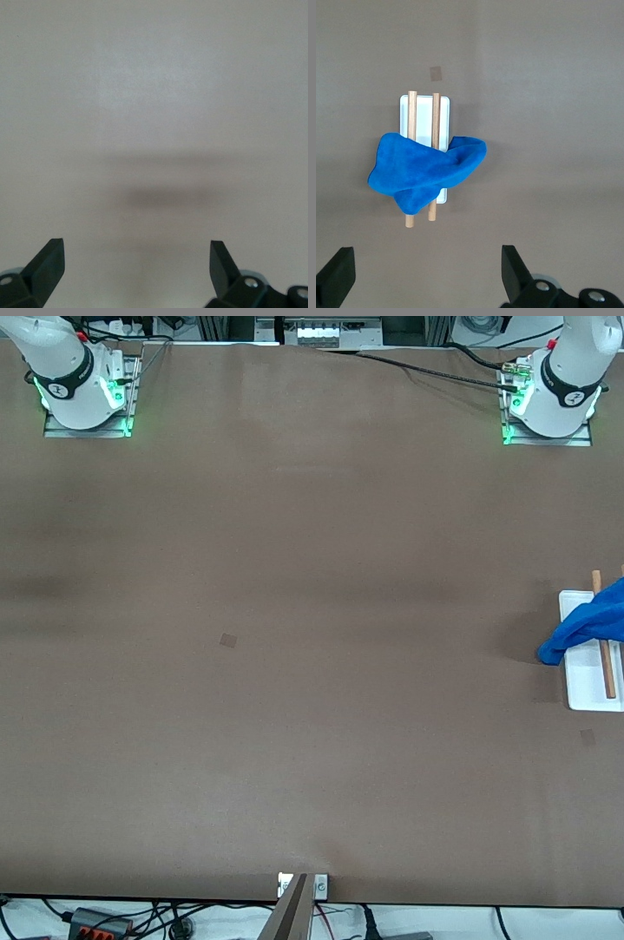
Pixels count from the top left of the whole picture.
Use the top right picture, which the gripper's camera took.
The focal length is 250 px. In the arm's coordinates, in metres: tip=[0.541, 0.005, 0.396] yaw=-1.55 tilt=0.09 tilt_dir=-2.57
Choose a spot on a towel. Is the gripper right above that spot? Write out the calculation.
Towel: pixel (424, 170)
Going straight down, the gripper lands at: (431, 169)
Gap right in the image ≈ -0.012 m
Gap up in the image ≈ -0.001 m
Image right, in the arm's axes = (cos(yaw), sin(yaw)) = (cos(-1.55), sin(-1.55)) = (0.021, -1.000)
Image up, in the arm's axes = (-sin(yaw), cos(yaw)) = (1.000, 0.021)
Move = gap right × image right + gap up × image up = -0.012 × (0.021, -1.000) + (-0.001) × (1.000, 0.021) = (-0.001, 0.012) m
Goal = tip + move = (0.541, 0.005) + (-0.001, 0.012) = (0.540, 0.017) m
Length of the move = √((-0.001)² + 0.012²) = 0.012 m
Lined up (within 0.02 m)? 0.012 < 0.02, so yes
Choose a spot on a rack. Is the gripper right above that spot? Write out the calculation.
Rack: pixel (424, 115)
Going straight down, the gripper lands at: (431, 169)
Gap right in the image ≈ -0.012 m
Gap up in the image ≈ 0.087 m
Image right, in the arm's axes = (cos(yaw), sin(yaw)) = (cos(-1.55), sin(-1.55)) = (0.021, -1.000)
Image up, in the arm's axes = (-sin(yaw), cos(yaw)) = (1.000, 0.021)
Move = gap right × image right + gap up × image up = -0.012 × (0.021, -1.000) + 0.087 × (1.000, 0.021) = (0.087, 0.014) m
Goal = tip + move = (0.541, 0.005) + (0.087, 0.014) = (0.628, 0.019) m
Length of the move = √(0.087² + 0.014²) = 0.088 m
Lined up (within 0.02 m)? 0.088 ≥ 0.02, so no
